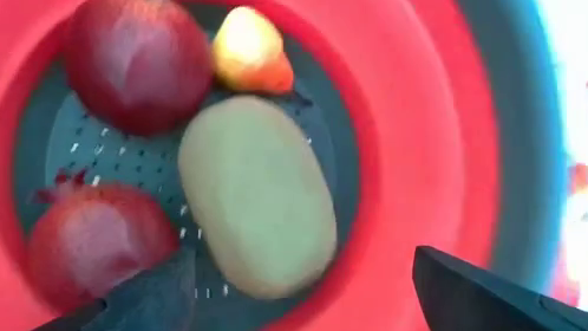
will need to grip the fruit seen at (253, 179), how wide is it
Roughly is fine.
Somewhere near 5 cm.
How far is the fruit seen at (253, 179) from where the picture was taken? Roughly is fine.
12 cm, roughly.
